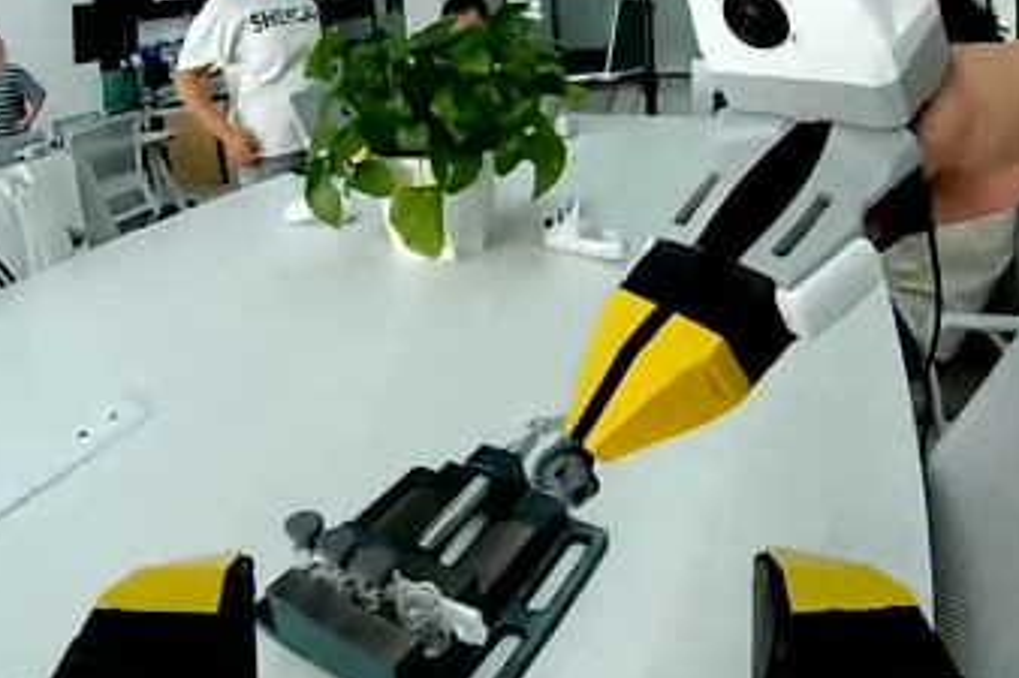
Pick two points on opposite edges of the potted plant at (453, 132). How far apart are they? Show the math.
Real span ≈ 28.6 cm
Opposite edges: (318, 132), (556, 132)
Span in pixels = 556 - 318 = 238 px
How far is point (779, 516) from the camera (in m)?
0.33
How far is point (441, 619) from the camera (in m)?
0.24
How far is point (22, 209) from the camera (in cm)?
88.9
